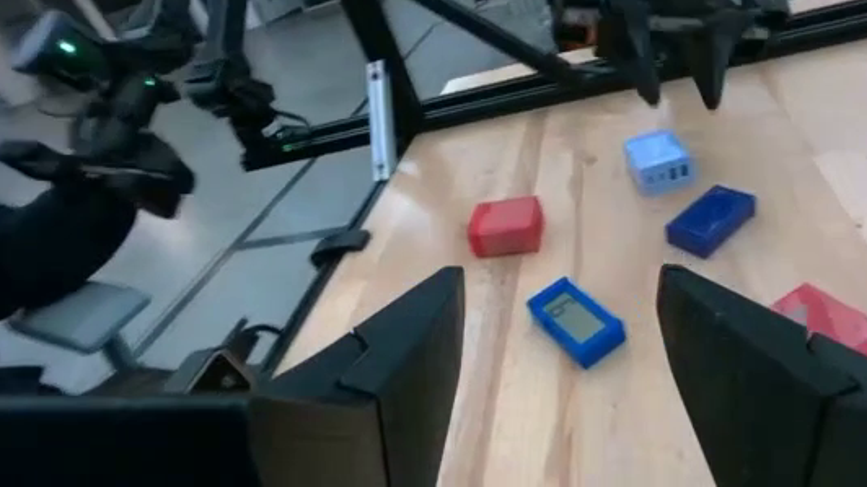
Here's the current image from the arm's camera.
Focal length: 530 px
- If I want the fingers aimed exactly at the blue clock at column 580, row 324, how do I shift them without going forward, in mm? A rough figure will do.
- right: 34 mm and down: 136 mm
- On which side, left or right, of the fingers is the pink-red block at column 830, row 318?
- right
- how far till the fingertips are even with the pink-red block at column 830, row 318
Answer in mm. A rough figure will do.
- about 131 mm
- How far in front of the end effector tip, along its axis, is the blue clock at column 580, row 324, in mm? A rough figure will do.
- about 185 mm
- Should the gripper go up or down in the onboard camera view so it's aimed squarely at the pink-red block at column 830, row 318?
- down
